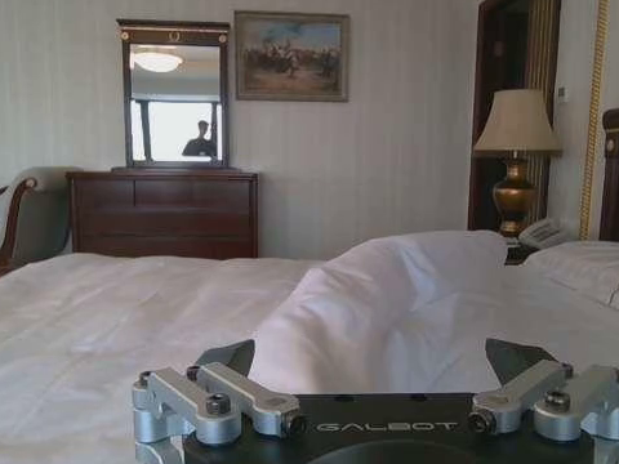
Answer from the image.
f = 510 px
closer: the spot at pixel x=74, y=150 or the spot at pixel x=364, y=262: The spot at pixel x=364, y=262
the spot at pixel x=235, y=279–the spot at pixel x=81, y=7 distance: 296 centimeters
distance the spot at pixel x=74, y=150 to the spot at pixel x=125, y=298: 278 centimeters
farther one between the spot at pixel x=208, y=77 and the spot at pixel x=235, y=279: The spot at pixel x=208, y=77
the spot at pixel x=463, y=210 range from camera: 381 centimeters
dist the spot at pixel x=208, y=77 to the spot at pixel x=364, y=262: 328 centimeters
the spot at pixel x=125, y=298 camera depth: 124 centimeters
